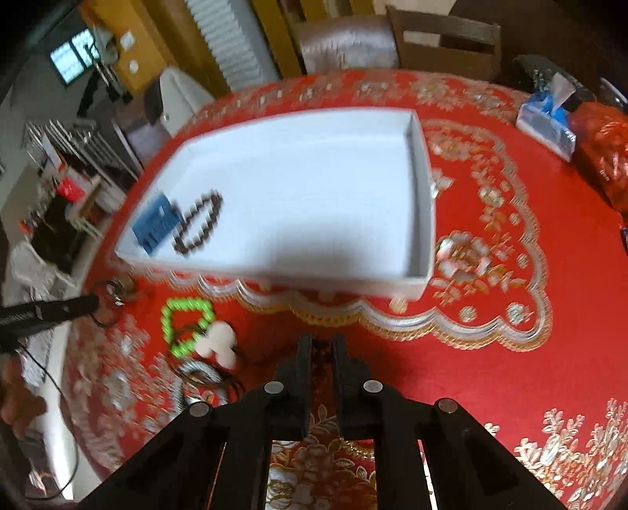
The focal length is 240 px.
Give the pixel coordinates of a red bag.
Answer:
[605, 156]

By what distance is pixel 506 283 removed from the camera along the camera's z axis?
0.143m

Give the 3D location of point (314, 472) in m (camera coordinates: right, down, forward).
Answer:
(-0.001, 0.127, 0.122)

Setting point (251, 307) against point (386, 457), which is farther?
point (251, 307)

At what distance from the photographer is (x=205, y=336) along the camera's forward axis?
173 millimetres

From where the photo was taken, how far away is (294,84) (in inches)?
15.37

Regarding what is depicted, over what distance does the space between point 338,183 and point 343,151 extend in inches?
2.12

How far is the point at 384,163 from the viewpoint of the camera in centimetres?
21.8

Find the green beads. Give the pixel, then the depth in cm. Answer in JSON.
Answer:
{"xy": [184, 325], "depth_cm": 18.9}

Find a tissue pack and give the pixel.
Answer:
(547, 121)

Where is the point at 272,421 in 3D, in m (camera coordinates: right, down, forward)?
(-0.013, 0.043, 0.062)

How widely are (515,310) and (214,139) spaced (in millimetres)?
405

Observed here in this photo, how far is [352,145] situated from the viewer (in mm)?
240

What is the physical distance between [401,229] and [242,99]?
0.497 meters

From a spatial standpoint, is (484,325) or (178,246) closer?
(484,325)

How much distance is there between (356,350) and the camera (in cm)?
15.3

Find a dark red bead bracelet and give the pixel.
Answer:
(322, 353)

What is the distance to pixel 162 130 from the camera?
26.77 inches

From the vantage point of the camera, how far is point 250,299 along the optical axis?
0.188m

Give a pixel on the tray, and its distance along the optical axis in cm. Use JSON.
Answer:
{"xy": [427, 204], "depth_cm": 15.5}

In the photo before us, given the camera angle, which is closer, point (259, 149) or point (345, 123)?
point (345, 123)

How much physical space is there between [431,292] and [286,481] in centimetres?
16.7
